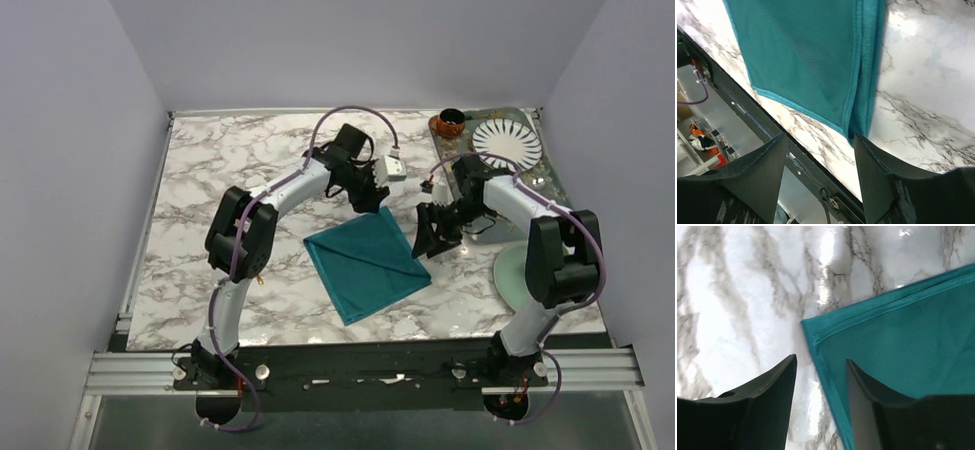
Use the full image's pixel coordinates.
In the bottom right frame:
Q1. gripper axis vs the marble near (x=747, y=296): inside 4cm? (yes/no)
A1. no

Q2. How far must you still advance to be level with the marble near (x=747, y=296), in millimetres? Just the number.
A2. 87

